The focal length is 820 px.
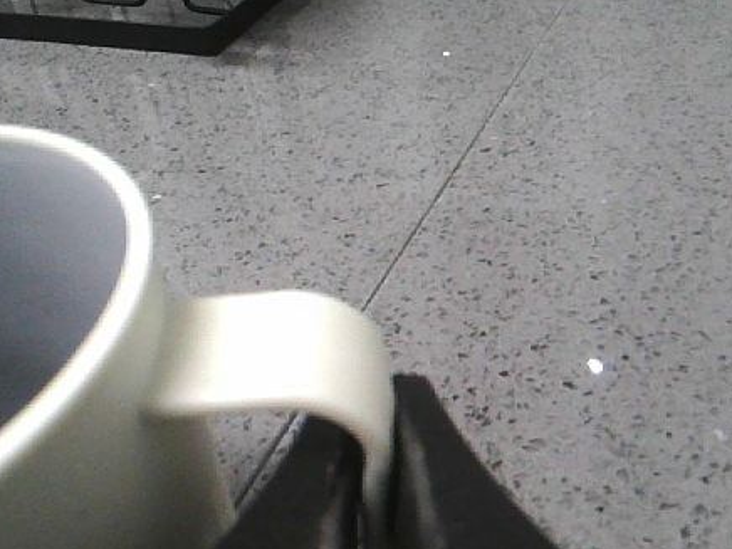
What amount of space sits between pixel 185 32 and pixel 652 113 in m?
0.207

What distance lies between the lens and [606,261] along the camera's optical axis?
0.237m

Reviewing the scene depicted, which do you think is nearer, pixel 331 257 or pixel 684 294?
pixel 684 294

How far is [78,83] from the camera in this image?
365 mm

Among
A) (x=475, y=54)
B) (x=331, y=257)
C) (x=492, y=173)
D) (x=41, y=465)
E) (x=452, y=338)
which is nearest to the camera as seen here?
(x=41, y=465)

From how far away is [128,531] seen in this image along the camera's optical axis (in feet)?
0.296

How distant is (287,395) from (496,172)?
0.659 feet

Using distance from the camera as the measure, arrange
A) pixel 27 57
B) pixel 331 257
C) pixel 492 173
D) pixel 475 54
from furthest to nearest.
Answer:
pixel 27 57, pixel 475 54, pixel 492 173, pixel 331 257

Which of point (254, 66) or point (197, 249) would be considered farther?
point (254, 66)

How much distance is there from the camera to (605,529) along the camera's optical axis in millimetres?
172

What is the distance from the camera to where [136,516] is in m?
0.091

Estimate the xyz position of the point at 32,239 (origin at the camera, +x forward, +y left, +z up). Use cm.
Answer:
(11.9, 4.8, 0.5)

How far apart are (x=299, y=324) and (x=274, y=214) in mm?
175

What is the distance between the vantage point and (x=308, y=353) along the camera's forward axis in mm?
95

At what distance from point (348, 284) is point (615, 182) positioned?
0.097 m

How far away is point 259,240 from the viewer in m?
0.259

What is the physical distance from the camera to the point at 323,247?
25.4 centimetres

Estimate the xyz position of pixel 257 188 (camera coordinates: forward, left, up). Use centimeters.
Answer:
(28.3, 3.7, 3.0)

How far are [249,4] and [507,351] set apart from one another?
0.258 metres

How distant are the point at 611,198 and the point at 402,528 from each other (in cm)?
19.0

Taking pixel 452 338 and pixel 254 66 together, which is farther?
pixel 254 66

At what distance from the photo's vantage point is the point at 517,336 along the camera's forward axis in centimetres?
21.6

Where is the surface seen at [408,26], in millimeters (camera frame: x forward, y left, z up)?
(385, -20, 118)
